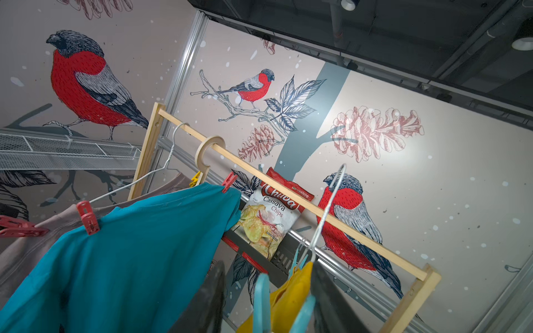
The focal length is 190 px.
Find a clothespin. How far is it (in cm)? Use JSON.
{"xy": [84, 207], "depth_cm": 24.3}
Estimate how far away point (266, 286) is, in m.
0.08
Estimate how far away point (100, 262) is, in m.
0.30
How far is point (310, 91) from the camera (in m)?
0.64
